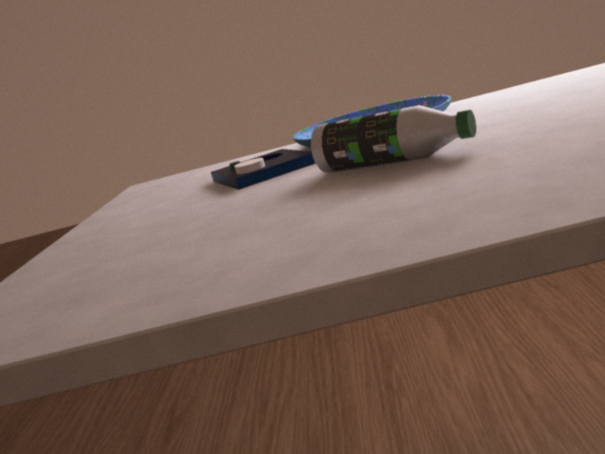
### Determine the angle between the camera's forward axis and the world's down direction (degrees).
75

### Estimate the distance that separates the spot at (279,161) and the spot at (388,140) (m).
0.21

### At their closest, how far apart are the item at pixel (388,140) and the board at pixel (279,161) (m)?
0.06

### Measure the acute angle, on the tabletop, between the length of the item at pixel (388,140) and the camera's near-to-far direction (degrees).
56

